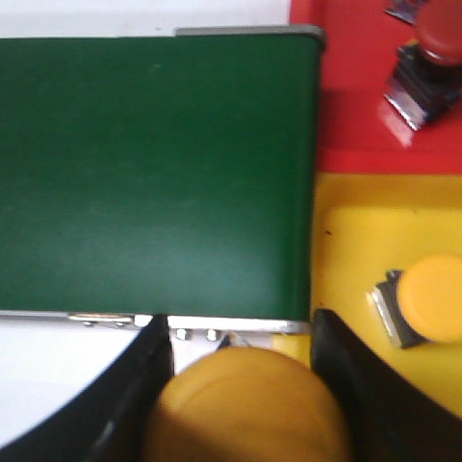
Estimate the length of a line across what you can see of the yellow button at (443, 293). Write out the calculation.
Actual size ~ 3.5 cm
Opposite edges: (433, 255), (457, 339)
Apparent size = sqrt((457 - 433)**2 + (339 - 255)**2) = 87 px
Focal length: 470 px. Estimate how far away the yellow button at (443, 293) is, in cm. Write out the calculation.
Distance from the camera = focal length * actual size / apparent size = 470 * 3.5 / 87 = 18.9 cm
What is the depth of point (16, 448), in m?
0.064
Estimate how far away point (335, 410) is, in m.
0.085
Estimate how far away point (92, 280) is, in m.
0.221
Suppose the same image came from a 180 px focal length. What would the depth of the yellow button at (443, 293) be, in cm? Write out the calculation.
Distance from the camera = focal length * actual size / apparent size = 180 * 3.5 / 87 = 7.2 cm
